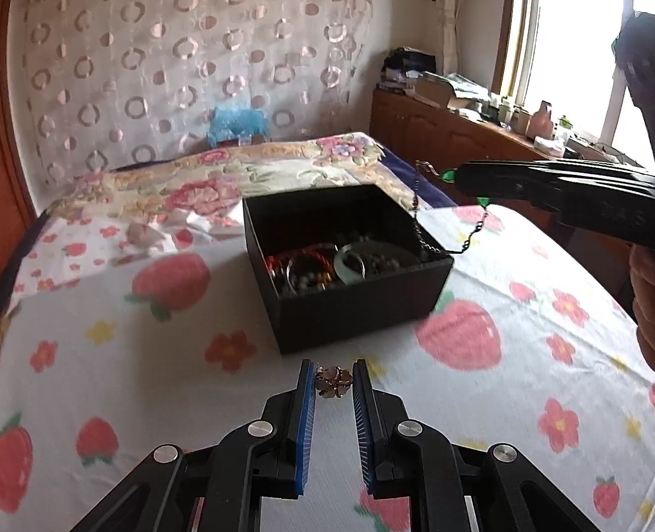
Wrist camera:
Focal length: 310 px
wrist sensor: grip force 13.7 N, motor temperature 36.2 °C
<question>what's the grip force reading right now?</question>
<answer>13.7 N</answer>
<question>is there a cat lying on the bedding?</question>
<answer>no, no cat there</answer>
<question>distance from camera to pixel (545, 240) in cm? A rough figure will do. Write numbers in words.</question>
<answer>Thirty-seven centimetres</answer>
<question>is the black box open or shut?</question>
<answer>it's open</answer>
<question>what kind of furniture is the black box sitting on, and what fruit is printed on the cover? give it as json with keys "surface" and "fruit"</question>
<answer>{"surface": "bed", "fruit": "strawberry"}</answer>
